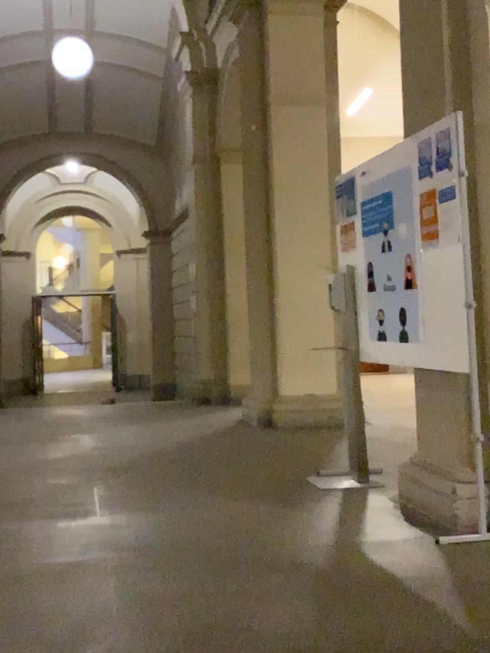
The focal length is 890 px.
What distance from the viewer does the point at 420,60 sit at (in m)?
4.54

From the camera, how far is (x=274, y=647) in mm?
2753

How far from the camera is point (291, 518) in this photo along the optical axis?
174 inches

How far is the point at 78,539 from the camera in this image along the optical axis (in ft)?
13.3

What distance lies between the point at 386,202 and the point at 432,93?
26.7 inches

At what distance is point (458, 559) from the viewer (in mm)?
3687

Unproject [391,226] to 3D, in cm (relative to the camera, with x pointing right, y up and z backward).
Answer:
(79, 54, -484)

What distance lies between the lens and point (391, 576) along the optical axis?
11.4 ft

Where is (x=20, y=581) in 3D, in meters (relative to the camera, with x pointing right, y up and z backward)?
(-0.87, -0.98, -3.46)

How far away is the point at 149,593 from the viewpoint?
3283mm

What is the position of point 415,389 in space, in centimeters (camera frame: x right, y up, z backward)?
(85, -31, -452)

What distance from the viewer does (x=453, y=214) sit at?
4.10m

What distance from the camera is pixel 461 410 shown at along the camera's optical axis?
14.2 feet
